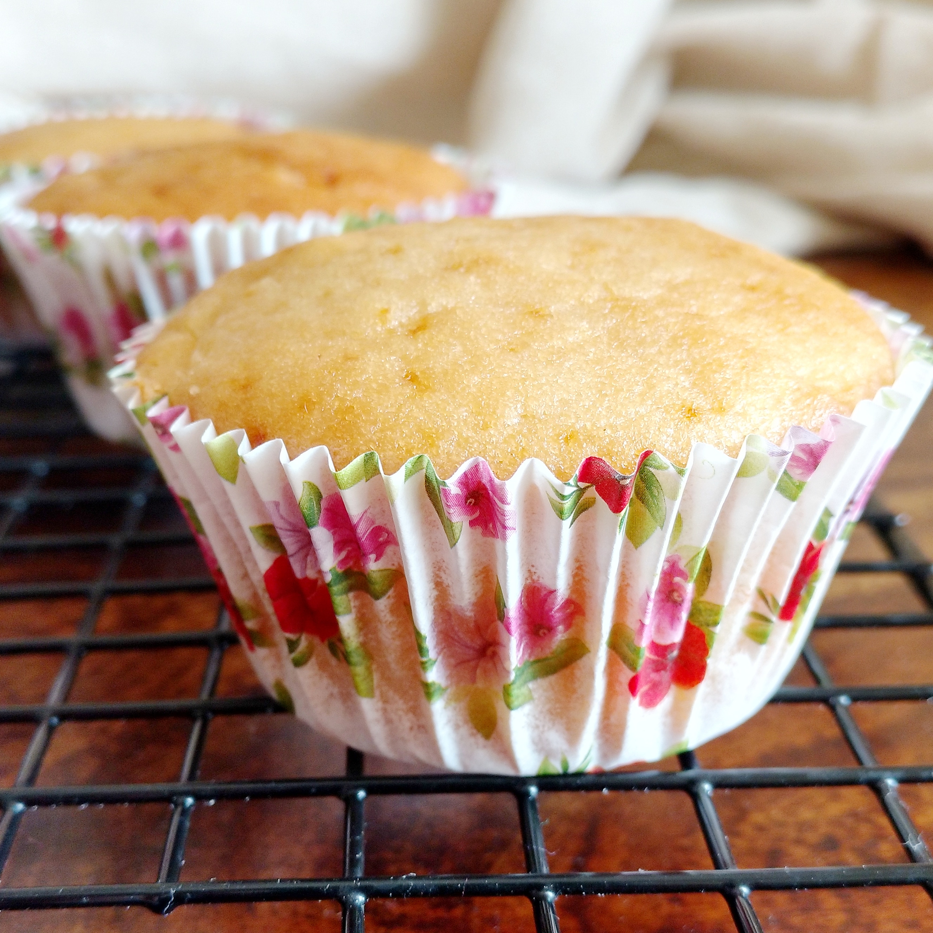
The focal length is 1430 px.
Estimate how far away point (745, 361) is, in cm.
12.6
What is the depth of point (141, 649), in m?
0.150
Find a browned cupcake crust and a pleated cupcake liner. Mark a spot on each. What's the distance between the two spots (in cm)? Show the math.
Browned cupcake crust: pixel (517, 346), depth ≈ 12.6 cm
Pleated cupcake liner: pixel (531, 579), depth ≈ 12.3 cm
Gap in the image plane ≈ 2.0 cm
Depth gap = 12.6 - 12.3 = 0.3 cm
Straight-line distance = √(gap in the image plane² + depth gap²) = √(2.0² + 0.3²) = 2.0 cm
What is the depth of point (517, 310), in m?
0.130
